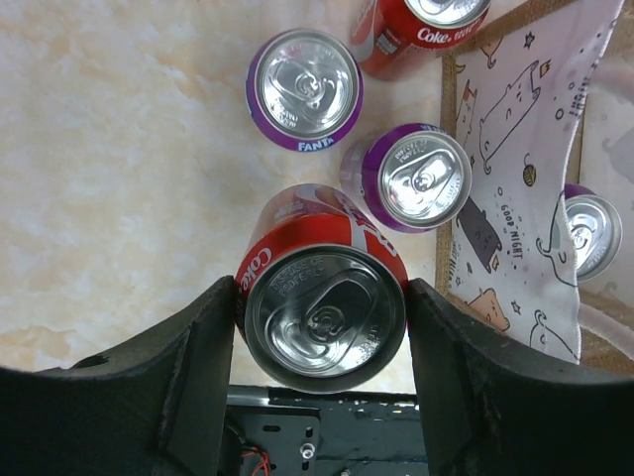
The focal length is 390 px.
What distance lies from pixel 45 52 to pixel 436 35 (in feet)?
0.915

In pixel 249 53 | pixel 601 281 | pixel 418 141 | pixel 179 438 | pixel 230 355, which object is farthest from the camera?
pixel 601 281

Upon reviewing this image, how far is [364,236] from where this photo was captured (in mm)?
127

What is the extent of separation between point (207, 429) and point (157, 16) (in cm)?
29.9

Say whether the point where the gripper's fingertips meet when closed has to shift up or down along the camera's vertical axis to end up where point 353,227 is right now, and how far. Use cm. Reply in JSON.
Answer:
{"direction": "up", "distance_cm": 2.3}

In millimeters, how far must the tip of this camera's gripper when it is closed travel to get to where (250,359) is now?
227

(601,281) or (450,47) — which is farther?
(601,281)

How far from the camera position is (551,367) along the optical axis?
6.9 centimetres

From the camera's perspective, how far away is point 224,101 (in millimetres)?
303

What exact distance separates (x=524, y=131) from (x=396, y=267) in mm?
139

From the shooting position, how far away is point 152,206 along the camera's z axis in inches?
12.32

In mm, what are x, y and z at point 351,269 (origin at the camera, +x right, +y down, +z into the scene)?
(9, 10, 124)

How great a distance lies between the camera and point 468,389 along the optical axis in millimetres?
83

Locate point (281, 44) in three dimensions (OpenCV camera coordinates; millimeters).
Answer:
(-21, -99, 197)

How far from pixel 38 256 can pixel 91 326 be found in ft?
0.235

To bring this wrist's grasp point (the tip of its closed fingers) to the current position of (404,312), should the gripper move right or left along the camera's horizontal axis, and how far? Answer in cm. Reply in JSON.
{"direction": "right", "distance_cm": 2.6}

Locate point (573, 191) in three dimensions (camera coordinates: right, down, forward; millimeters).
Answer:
(152, -28, 233)

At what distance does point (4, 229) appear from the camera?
30.5 cm

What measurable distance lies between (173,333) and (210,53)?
0.267 metres

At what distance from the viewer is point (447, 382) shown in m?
0.096

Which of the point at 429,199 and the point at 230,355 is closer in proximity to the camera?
the point at 230,355

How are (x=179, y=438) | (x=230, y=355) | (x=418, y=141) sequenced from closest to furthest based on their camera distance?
(x=179, y=438)
(x=230, y=355)
(x=418, y=141)

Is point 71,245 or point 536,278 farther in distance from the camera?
point 71,245

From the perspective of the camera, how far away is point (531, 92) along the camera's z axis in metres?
0.211

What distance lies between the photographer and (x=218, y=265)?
0.327 m

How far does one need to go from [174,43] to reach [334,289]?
0.262 metres

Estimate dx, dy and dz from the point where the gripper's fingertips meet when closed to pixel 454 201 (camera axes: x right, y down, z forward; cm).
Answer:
(7.5, -4.0, 7.3)
